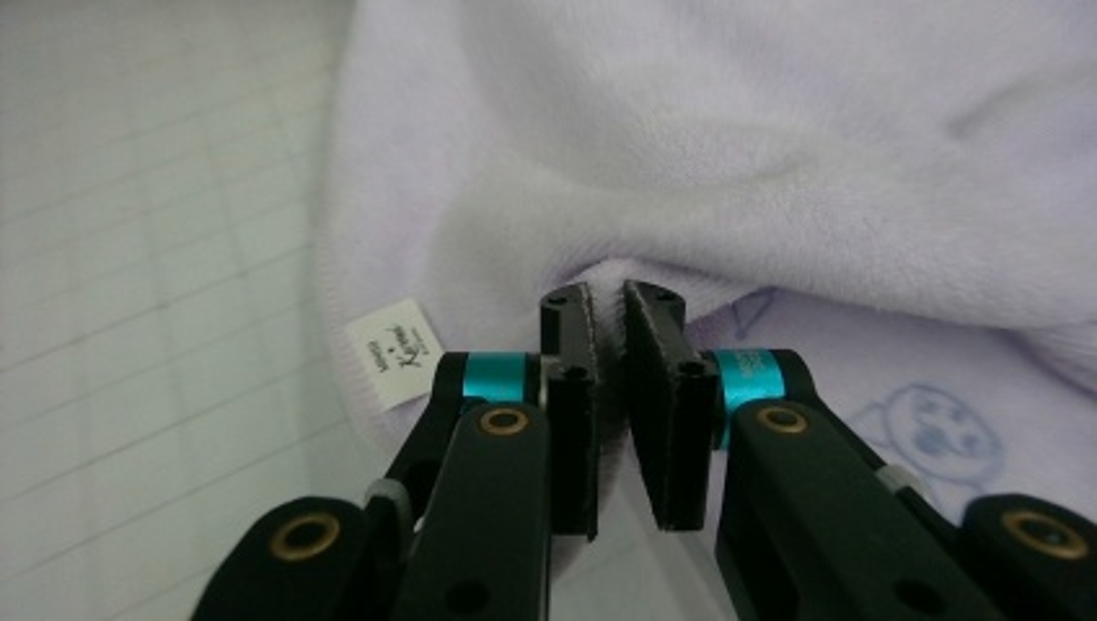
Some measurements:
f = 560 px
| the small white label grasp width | 1.7 cm |
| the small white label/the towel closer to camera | the small white label |
